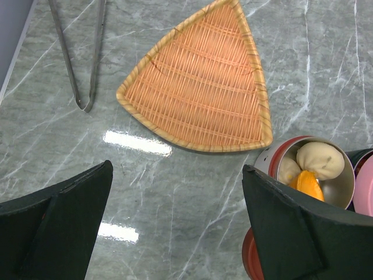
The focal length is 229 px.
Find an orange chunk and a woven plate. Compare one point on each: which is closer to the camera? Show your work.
Orange chunk: pixel (307, 183), depth ≈ 29.9 cm
Woven plate: pixel (204, 87), depth ≈ 35.9 cm
Compare the depths: 29.9 < 35.9
Answer: orange chunk
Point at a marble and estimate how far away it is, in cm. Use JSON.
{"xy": [175, 193], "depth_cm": 34.5}
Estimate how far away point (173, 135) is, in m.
0.34
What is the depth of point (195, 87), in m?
0.36
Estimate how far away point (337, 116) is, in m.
0.39
